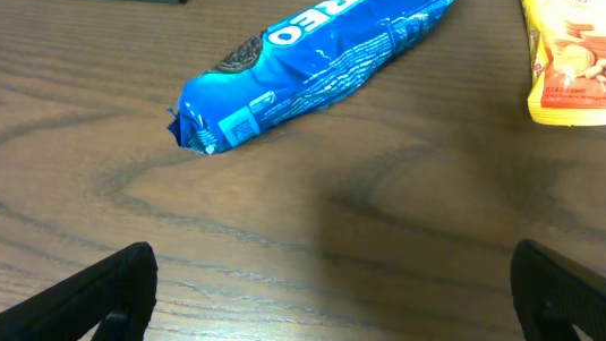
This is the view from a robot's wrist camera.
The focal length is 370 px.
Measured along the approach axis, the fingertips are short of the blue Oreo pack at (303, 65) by 4.7 inches.
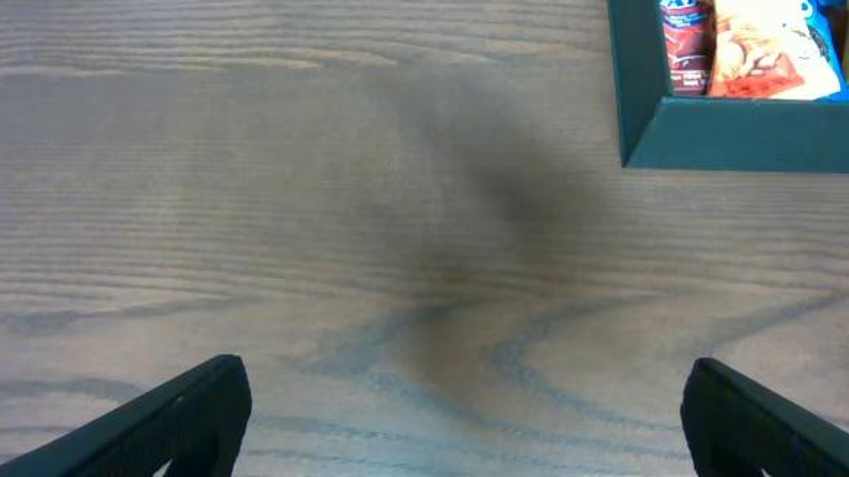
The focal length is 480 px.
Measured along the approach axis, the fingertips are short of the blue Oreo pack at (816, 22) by 8.7 inches.
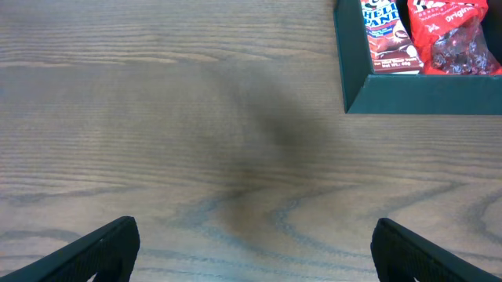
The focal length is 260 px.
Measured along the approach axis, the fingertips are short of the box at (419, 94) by 7.7 inches.
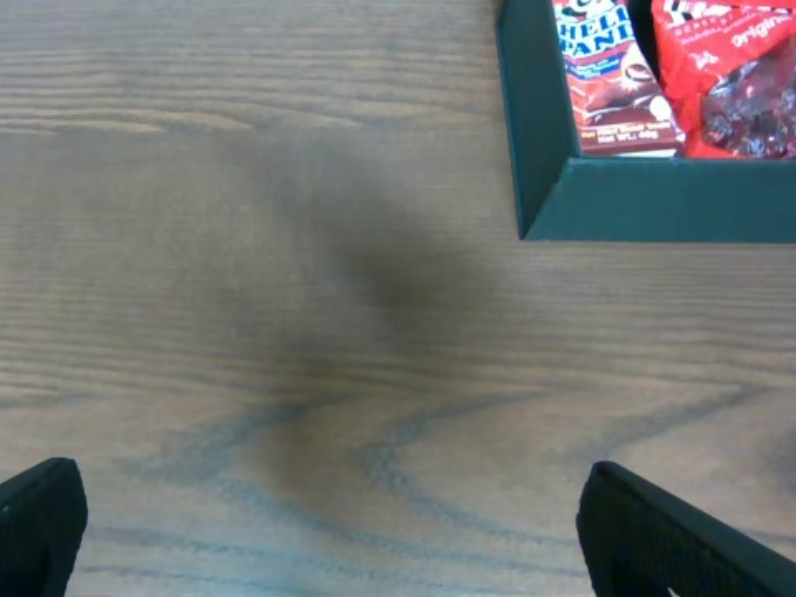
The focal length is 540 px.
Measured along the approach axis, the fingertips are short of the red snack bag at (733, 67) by 10.7 inches.
